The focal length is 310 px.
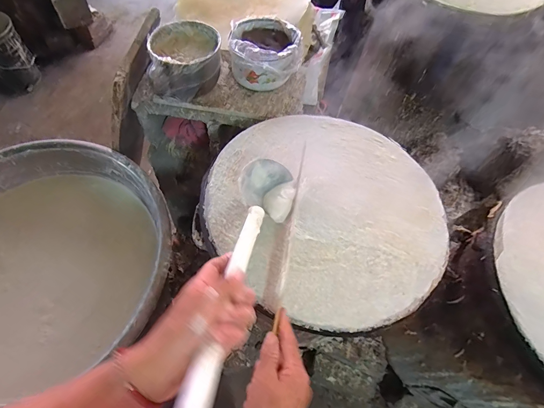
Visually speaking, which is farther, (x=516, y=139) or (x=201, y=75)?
(x=516, y=139)

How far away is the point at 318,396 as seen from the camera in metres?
1.068

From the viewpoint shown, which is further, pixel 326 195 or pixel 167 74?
pixel 167 74

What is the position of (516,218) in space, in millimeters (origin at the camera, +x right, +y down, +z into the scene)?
(386, 23, 552)

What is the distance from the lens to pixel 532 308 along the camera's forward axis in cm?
48.1

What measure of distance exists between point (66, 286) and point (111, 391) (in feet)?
1.602

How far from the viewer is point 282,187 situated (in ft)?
1.573

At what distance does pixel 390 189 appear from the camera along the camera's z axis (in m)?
0.541

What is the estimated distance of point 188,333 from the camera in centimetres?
26.2

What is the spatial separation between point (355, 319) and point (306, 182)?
0.211 m

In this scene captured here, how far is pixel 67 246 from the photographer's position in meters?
0.671

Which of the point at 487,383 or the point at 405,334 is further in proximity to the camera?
the point at 405,334

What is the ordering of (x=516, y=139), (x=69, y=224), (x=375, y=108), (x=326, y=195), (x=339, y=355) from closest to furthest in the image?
(x=326, y=195), (x=69, y=224), (x=339, y=355), (x=375, y=108), (x=516, y=139)

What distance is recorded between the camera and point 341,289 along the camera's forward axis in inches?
17.63

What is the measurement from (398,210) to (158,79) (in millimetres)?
490

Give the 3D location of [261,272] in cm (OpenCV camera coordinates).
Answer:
(-1.7, 9.7, 44.4)

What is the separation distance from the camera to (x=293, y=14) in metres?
0.870

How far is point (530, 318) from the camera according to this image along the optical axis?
1.563 feet

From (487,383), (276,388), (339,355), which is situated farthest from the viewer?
(339,355)

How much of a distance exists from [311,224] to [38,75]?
198.2 cm

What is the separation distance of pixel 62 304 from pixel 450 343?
75.8cm

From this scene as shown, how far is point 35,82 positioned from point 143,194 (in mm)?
1571

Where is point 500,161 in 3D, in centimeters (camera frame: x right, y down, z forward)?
(85.8, -16.3, 131.0)
